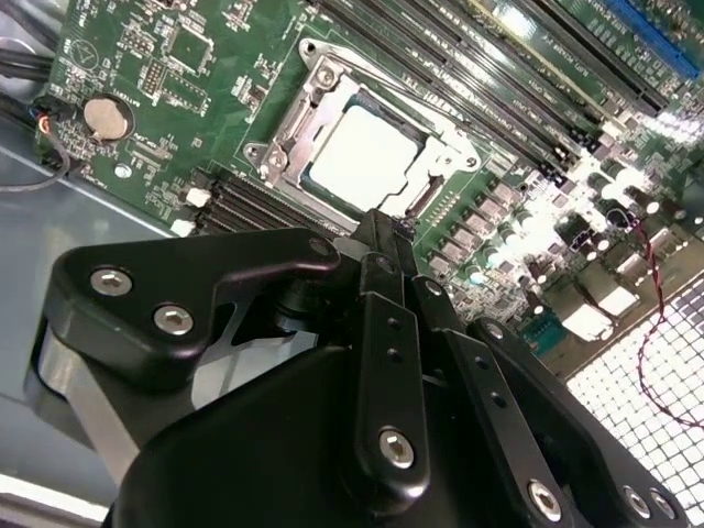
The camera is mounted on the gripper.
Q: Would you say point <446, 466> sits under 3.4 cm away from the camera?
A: no
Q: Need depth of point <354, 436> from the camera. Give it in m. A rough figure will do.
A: 0.06 m or so.
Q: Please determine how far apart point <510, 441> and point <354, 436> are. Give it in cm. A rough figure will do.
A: That's roughly 3 cm.
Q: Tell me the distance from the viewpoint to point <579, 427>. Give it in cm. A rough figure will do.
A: It's about 9 cm away.
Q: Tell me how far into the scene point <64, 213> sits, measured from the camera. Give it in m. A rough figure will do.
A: Depth: 0.21 m.
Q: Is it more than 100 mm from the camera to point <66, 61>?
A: yes
